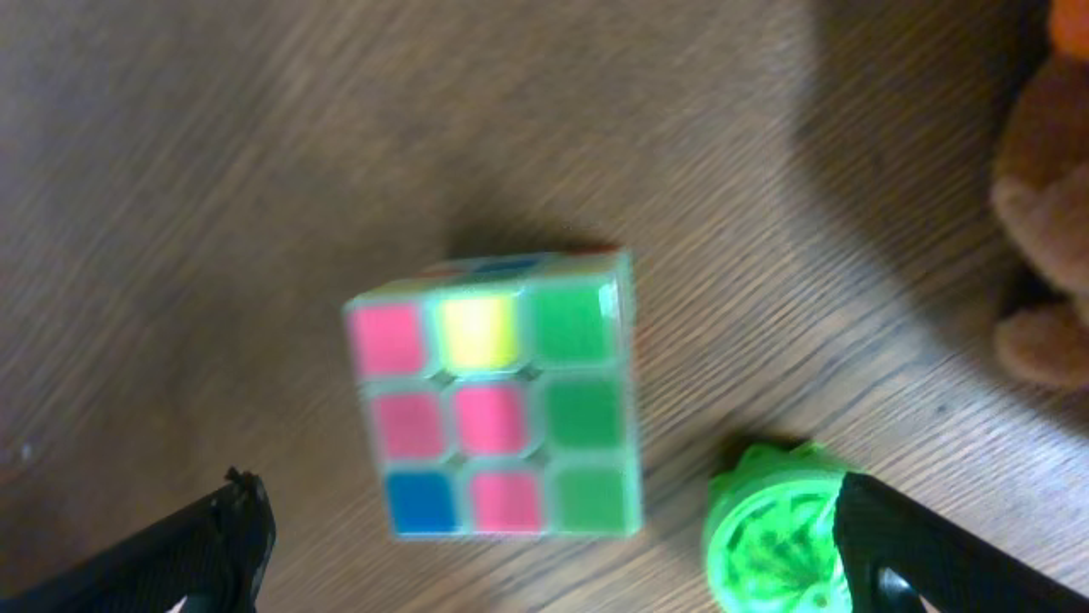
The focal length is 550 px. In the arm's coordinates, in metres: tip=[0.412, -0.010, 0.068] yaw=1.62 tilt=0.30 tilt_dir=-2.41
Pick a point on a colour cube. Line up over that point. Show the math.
Colour cube: at (494, 338)
Spot straight below the gripper: (558, 452)
Gap right in the picture ≈ -0.014 m
Gap up in the picture ≈ 0.025 m
Picture right, in the arm's axes = (cos(yaw), sin(yaw)) = (cos(1.62), sin(1.62)) = (-0.049, 0.999)
Picture up, in the arm's axes = (-sin(yaw), cos(yaw)) = (-0.999, -0.049)
Move = gap right × picture right + gap up × picture up = -0.014 × (-0.049, 0.999) + 0.025 × (-0.999, -0.049) = (-0.024, -0.015) m
New position = tip + move = (0.412, -0.010) + (-0.024, -0.015) = (0.388, -0.025) m
Length of the move = √((-0.024)² + (-0.015)²) = 0.028 m
Lined up before moving (within 0.02 m)? 0.028 ≥ 0.02, so no
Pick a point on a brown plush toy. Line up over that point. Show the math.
Brown plush toy: at (1042, 167)
Spot straight below the gripper: (558, 452)
Gap right in the picture ≈ 0.093 m
Gap up in the picture ≈ 0.058 m
Picture right, in the arm's axes = (cos(yaw), sin(yaw)) = (cos(1.62), sin(1.62)) = (-0.049, 0.999)
Picture up, in the arm's axes = (-sin(yaw), cos(yaw)) = (-0.999, -0.049)
Move = gap right × picture right + gap up × picture up = 0.093 × (-0.049, 0.999) + 0.058 × (-0.999, -0.049) = (-0.062, 0.090) m
New position = tip + move = (0.412, -0.010) + (-0.062, 0.090) = (0.350, 0.080) m
Length of the move = √((-0.062)² + 0.090²) = 0.109 m
Lined up before moving (within 0.02 m)? 0.109 ≥ 0.02, so no
